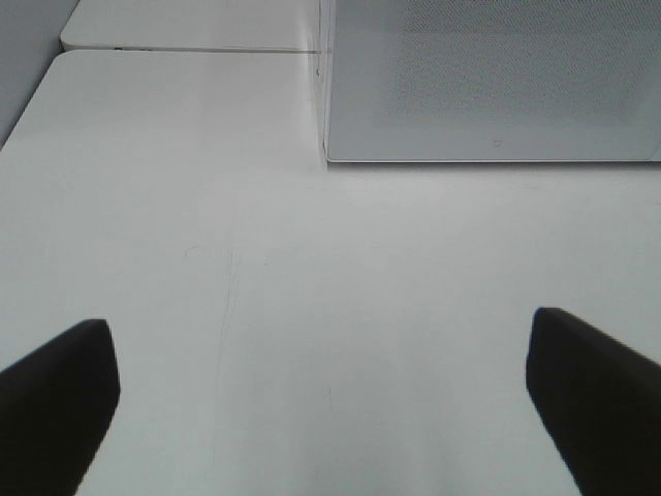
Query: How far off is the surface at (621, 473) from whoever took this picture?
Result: around 0.090 meters
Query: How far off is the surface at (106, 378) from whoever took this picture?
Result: around 0.115 meters
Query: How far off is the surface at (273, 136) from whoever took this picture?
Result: around 0.571 meters
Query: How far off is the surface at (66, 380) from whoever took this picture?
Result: around 0.099 meters
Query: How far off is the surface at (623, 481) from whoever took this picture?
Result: around 0.089 meters
